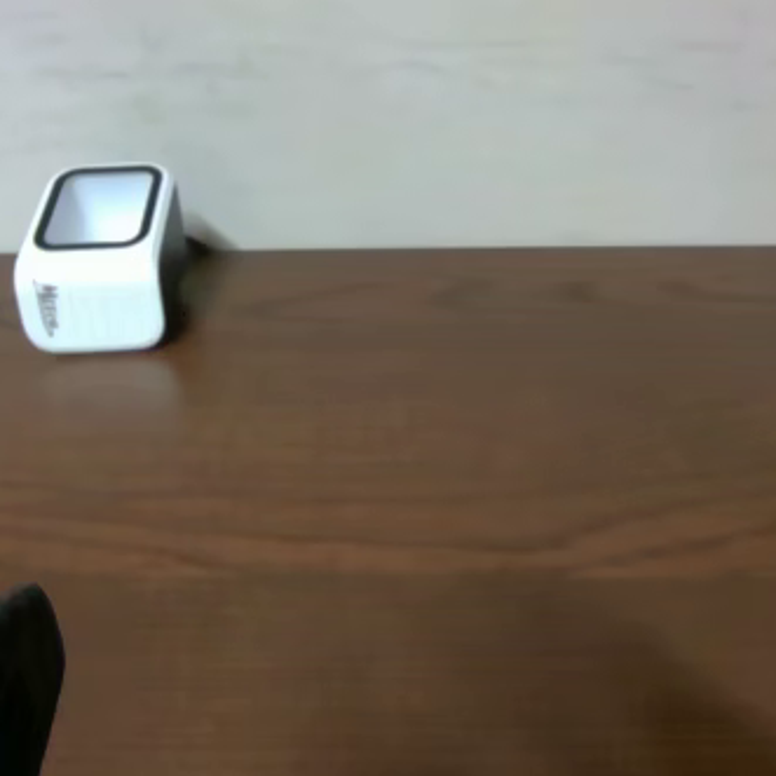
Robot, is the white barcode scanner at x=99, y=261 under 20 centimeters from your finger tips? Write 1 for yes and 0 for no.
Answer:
0
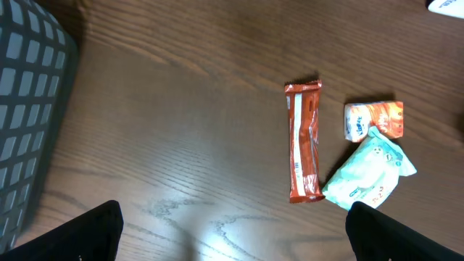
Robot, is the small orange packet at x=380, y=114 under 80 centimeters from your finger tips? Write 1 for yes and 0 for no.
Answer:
1
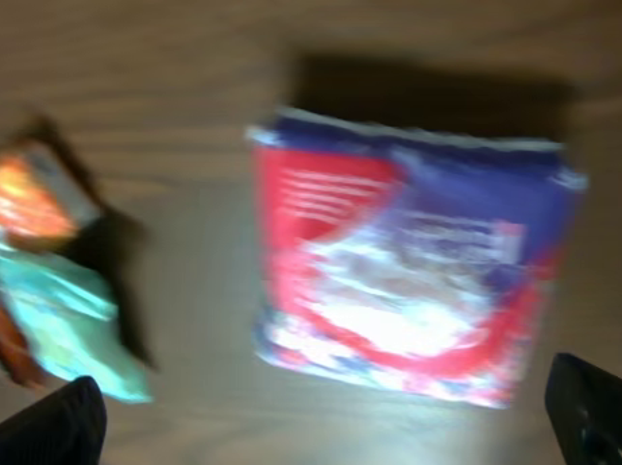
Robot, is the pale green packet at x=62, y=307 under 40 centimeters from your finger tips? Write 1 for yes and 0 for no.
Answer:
1
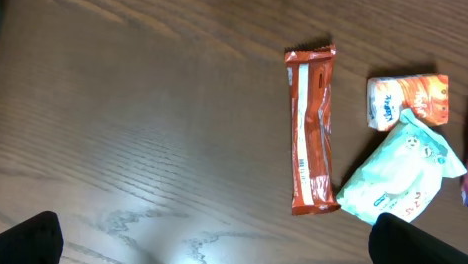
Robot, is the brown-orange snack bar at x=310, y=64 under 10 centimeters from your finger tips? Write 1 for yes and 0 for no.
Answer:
0
